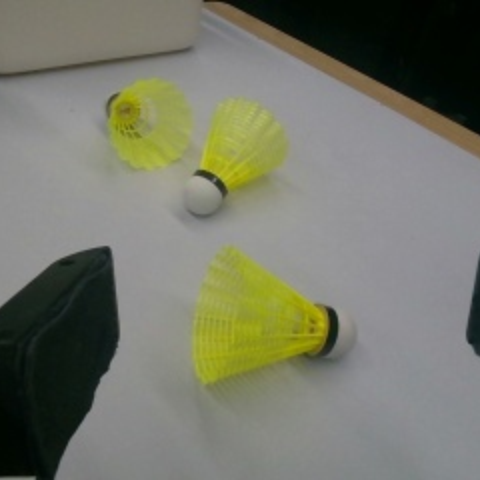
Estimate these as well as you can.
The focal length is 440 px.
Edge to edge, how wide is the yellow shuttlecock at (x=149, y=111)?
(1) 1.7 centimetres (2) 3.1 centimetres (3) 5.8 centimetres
3
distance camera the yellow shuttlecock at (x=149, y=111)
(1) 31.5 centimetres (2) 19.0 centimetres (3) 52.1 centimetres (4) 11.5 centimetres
1
